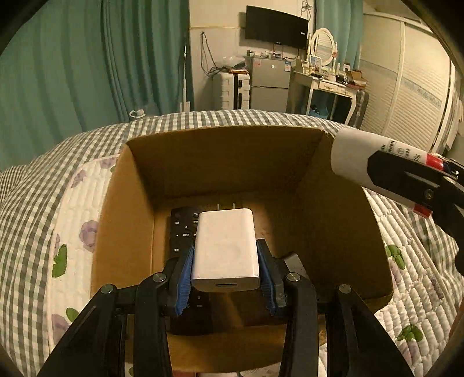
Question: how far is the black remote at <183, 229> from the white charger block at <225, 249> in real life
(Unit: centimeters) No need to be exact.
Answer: 11cm.

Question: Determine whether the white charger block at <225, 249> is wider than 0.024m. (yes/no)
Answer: Yes.

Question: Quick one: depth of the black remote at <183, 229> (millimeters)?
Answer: 202mm.

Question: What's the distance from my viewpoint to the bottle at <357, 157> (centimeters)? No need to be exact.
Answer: 8cm.

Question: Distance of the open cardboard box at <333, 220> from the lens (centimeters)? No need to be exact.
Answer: 17cm.

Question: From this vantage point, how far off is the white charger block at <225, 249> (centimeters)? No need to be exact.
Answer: 10cm.

